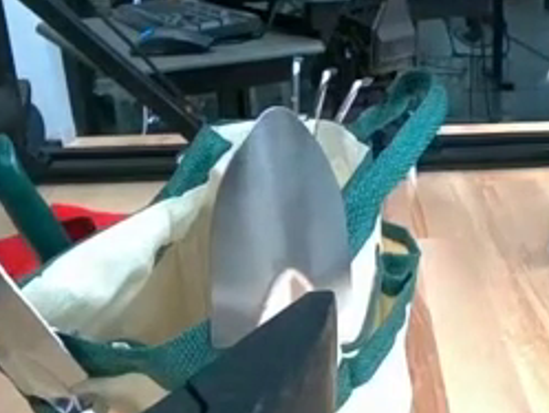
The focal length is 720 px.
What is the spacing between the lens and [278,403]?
0.074 m

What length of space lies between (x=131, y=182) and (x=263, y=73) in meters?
0.461

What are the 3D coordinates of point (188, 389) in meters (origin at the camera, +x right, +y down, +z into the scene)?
(-0.008, 0.019, 0.076)

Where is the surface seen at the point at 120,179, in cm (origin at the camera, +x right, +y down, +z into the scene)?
(-15.8, -2.8, 80.1)

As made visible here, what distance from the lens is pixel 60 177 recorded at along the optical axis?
80.8 centimetres

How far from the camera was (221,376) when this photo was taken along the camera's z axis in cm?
7.9

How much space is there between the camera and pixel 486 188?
698mm

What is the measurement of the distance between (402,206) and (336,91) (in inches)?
5.87

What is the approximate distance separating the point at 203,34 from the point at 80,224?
0.730 m

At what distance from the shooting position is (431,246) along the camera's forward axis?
58.1 cm

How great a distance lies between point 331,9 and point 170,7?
0.402 meters

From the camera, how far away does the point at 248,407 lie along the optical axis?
0.234ft

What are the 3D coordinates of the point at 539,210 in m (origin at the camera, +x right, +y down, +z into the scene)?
(0.242, 0.004, 0.628)

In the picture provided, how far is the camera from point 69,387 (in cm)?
22.4

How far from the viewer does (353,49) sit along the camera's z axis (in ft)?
2.305

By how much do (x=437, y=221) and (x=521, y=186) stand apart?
12.9cm

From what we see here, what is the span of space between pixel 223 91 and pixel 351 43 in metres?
0.533

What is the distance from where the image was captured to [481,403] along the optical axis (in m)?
0.378
